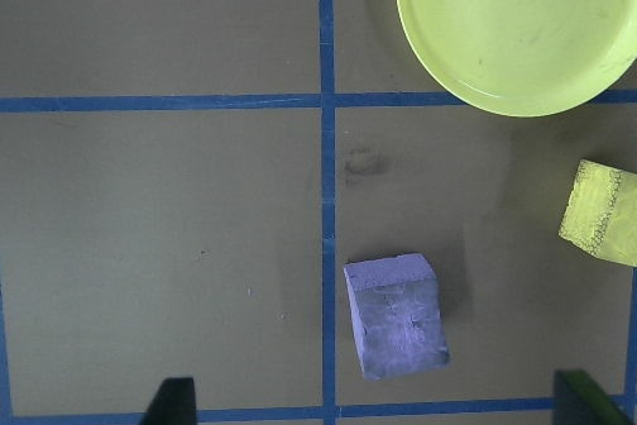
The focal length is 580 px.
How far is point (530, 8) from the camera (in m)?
0.408
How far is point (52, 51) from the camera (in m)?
0.399
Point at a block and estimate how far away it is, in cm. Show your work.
Location: (397, 330)
Edges: (387, 259), (406, 373)
Span in pixels = sqrt((406 - 387)^2 + (373 - 259)^2) = 116 px
Actual span ≈ 7.8 cm
Depth = focal length * actual span / span in pixels = 580 * 7.8 / 116 = 39.0 cm
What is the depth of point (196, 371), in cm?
43.8
